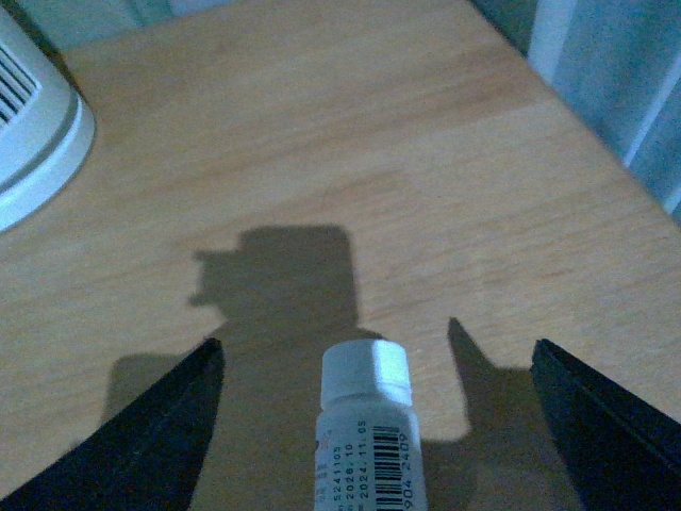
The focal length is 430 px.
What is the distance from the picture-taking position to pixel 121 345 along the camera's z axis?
0.545 ft

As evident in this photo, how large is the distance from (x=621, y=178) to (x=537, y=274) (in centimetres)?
6.3

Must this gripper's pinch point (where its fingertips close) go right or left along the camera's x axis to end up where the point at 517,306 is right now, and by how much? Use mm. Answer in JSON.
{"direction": "right", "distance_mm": 55}

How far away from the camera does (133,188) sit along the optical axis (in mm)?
218

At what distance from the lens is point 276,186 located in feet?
0.67

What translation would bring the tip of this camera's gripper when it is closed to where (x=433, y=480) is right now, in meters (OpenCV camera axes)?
(0.020, 0.042, 0.024)

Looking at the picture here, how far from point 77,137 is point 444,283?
0.22m

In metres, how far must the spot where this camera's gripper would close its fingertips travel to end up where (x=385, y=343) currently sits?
0.02

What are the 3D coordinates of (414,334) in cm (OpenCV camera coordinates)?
(2.6, 2.6, 15.0)

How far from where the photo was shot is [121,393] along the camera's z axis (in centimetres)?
15.5

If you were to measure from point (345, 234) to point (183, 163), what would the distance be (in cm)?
10.3

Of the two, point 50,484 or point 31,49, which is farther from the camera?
point 31,49

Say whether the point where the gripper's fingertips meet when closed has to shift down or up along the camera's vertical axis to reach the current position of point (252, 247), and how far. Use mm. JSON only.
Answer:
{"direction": "up", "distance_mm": 28}

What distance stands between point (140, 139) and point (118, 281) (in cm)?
9.8

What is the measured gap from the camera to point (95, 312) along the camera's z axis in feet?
0.58

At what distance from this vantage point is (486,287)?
0.16 metres

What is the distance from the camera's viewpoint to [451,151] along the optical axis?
198mm

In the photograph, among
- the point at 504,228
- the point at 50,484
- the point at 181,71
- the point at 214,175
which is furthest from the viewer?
the point at 181,71

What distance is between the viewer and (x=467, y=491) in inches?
4.78

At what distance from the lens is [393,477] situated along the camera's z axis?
0.327ft

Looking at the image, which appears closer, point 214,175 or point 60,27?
point 214,175

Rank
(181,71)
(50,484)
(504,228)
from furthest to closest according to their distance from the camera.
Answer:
(181,71) > (504,228) > (50,484)

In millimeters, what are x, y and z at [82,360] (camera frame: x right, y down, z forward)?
(-102, 39, 165)

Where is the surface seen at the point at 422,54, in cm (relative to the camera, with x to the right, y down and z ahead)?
(4.8, -12.0, 24.5)

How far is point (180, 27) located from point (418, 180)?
240 millimetres

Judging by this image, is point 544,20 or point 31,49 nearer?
point 31,49

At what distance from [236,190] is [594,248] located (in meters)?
0.16
